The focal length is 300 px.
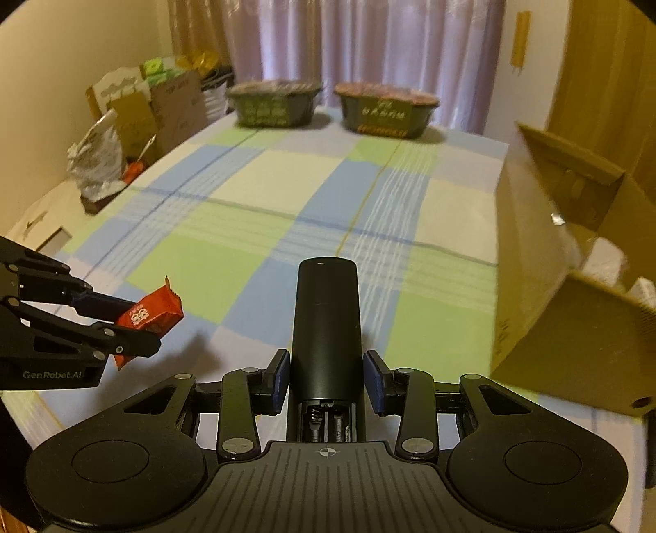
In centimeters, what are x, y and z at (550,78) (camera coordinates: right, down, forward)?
(52.2, -47.9, 44.7)

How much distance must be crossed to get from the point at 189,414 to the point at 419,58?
1.540 meters

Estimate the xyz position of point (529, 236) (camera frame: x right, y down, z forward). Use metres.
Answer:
(0.166, -0.039, 0.209)

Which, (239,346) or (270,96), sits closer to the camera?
(239,346)

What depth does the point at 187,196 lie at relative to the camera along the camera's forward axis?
1.327ft

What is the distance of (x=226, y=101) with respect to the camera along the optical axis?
1340 millimetres

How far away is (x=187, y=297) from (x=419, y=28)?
1.446m

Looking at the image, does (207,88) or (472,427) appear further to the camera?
(207,88)

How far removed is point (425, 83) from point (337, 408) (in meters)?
1.512

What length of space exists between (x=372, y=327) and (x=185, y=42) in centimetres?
196.3

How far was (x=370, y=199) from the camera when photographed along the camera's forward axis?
1.279 feet

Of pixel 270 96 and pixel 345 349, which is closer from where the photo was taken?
pixel 345 349

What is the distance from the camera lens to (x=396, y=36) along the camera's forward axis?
1039 mm

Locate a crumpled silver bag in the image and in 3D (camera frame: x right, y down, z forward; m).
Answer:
(98, 159), at (-0.849, -0.465, 0.849)

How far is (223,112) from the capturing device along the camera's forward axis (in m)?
1.370

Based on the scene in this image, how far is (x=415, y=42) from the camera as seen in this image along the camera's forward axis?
1.027 m

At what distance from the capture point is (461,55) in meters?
0.988

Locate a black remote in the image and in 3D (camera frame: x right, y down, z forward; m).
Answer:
(328, 320), at (0.001, 0.016, 0.135)

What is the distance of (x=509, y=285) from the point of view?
9.56 inches
